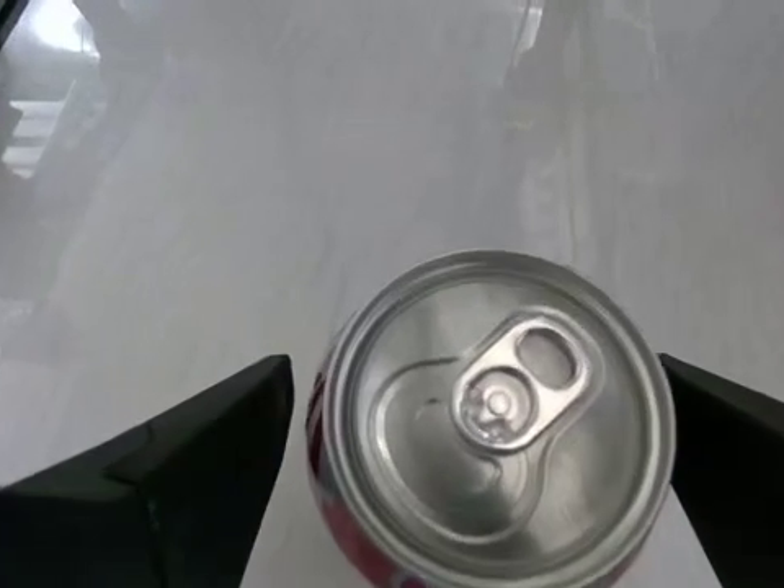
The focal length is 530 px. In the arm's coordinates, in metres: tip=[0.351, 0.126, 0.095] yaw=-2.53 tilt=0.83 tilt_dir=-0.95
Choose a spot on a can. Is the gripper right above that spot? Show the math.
Can: pixel (489, 415)
Spot straight below the gripper: (475, 386)
Offset right in the image: about 0.000 m
Offset up in the image: about -0.012 m
Image right, in the arm's axes = (cos(yaw), sin(yaw)) = (cos(-2.53), sin(-2.53)) = (-0.819, -0.574)
Image up, in the arm's axes = (-sin(yaw), cos(yaw)) = (0.574, -0.819)
Move = offset right * image right + offset up * image up = 0.000 * (-0.819, -0.574) + (-0.012) * (0.574, -0.819) = (-0.007, 0.010) m
Goal = tip + move = (0.351, 0.126) + (-0.007, 0.010) = (0.344, 0.136) m
Distance to move = sqrt((-0.007)^2 + 0.010^2) = 0.012 m
Lined up (within 0.02 m)? 0.012 < 0.02, so yes
